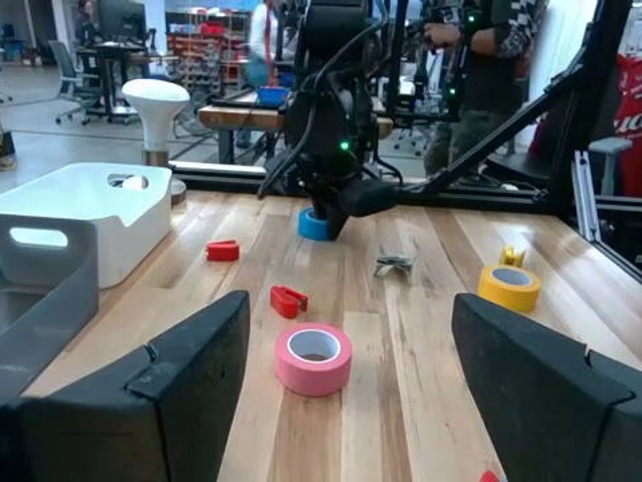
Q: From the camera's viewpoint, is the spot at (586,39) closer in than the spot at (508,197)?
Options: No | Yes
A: Yes
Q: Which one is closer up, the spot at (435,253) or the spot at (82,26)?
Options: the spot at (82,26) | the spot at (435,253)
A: the spot at (435,253)
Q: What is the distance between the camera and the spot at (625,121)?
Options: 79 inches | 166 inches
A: 79 inches
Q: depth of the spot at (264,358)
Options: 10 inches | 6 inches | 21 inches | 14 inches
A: 14 inches
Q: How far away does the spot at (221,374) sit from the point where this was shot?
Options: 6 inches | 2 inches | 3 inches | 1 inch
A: 3 inches
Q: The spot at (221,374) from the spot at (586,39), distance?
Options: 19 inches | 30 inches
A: 30 inches
